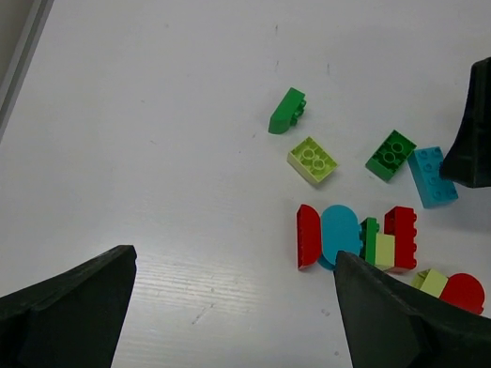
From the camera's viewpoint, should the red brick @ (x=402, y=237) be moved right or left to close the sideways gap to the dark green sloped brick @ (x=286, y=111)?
left
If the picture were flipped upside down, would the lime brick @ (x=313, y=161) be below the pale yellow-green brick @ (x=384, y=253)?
yes
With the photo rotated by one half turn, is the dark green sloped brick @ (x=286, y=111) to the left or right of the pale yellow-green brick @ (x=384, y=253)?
right
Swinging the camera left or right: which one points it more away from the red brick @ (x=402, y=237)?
left
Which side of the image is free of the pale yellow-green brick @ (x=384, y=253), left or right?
left
